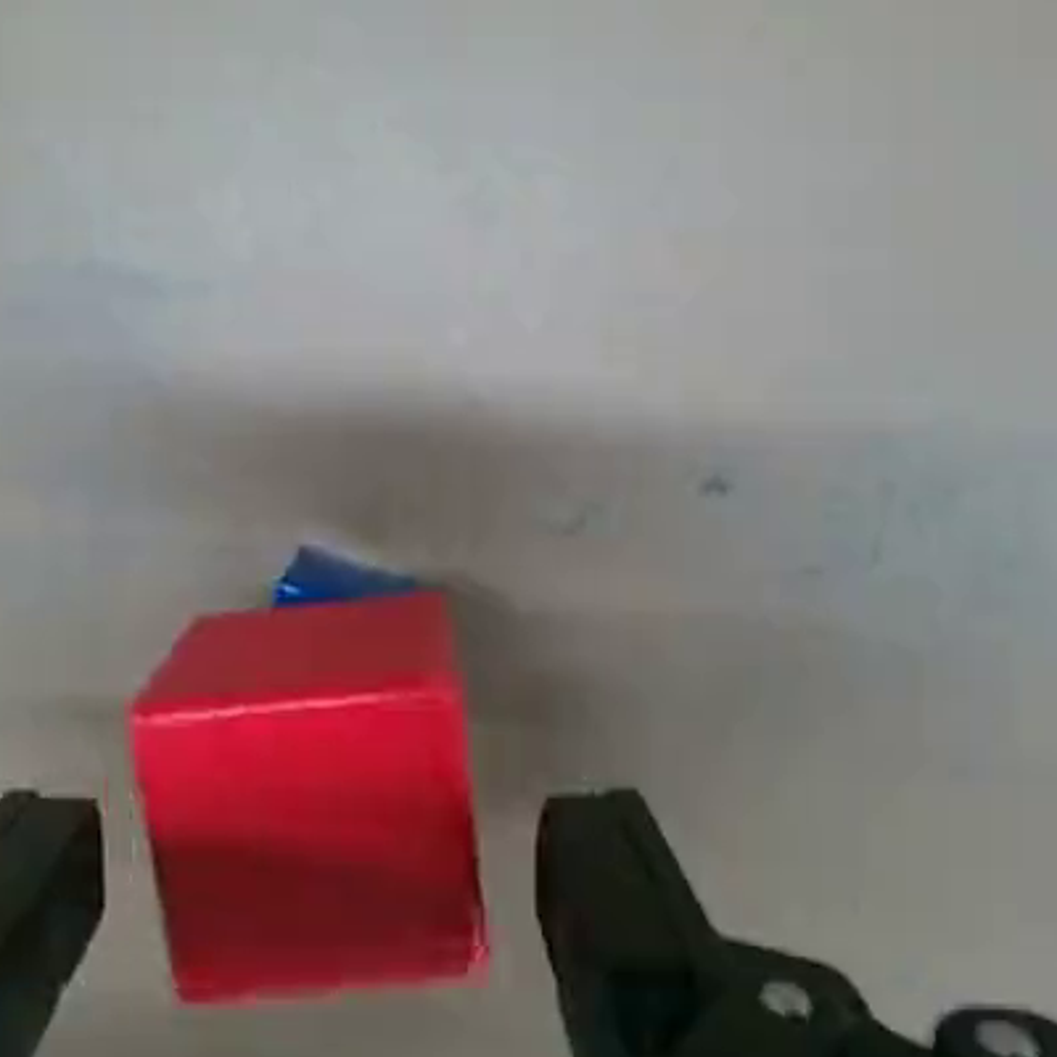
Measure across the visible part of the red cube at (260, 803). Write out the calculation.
Actual size ≈ 4.7 cm
Endpoints: (145, 816), (469, 781)
Size in the image = √((469 - 145)² + (816 - 781)²) = 326 px
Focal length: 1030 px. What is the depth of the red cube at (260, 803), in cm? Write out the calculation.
Distance from the camera = focal length · actual size / size in the image = 1030 · 4.7 / 326 = 14.8 cm
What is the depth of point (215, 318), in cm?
24.5
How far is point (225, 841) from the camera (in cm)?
14.9
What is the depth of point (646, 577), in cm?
25.3
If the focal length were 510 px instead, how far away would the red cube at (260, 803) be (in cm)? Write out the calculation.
Distance from the camera = focal length · actual size / size in the image = 510 · 4.7 / 326 = 7.4 cm
